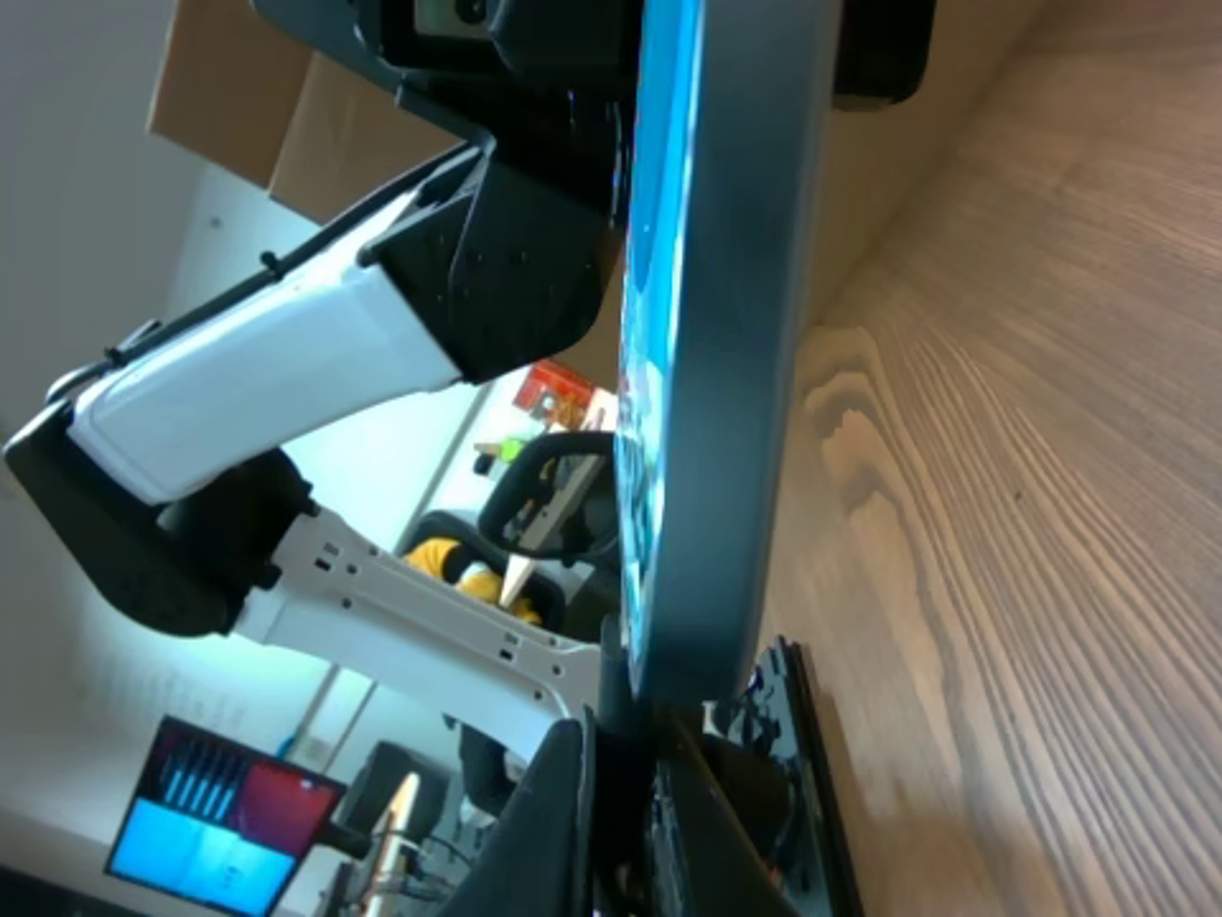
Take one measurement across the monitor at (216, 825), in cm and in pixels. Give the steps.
Actual span ≈ 31.7 cm
Endpoints: (136, 794), (302, 859)
Span in pixels = √((302 − 136)² + (859 − 794)²) = 178 px
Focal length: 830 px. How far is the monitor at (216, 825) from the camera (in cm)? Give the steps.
Depth = focal length × actual span ÷ span in pixels = 830 × 31.7 ÷ 178 = 147.8 cm
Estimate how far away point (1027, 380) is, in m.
0.525
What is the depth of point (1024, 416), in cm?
51.2
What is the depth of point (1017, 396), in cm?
52.6
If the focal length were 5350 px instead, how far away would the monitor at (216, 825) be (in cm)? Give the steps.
Depth = focal length × actual span ÷ span in pixels = 5350 × 31.7 ÷ 178 = 952.8 cm
